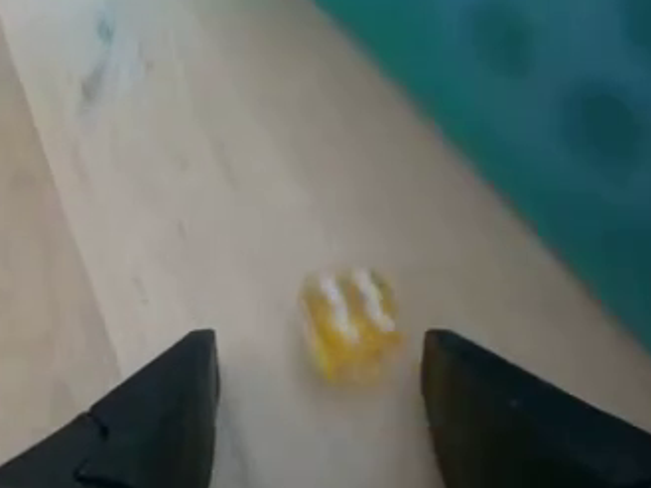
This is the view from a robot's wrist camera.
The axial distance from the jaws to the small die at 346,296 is 0.017 metres.
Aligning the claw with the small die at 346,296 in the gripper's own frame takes 0.006 metres right and 0.006 metres up.
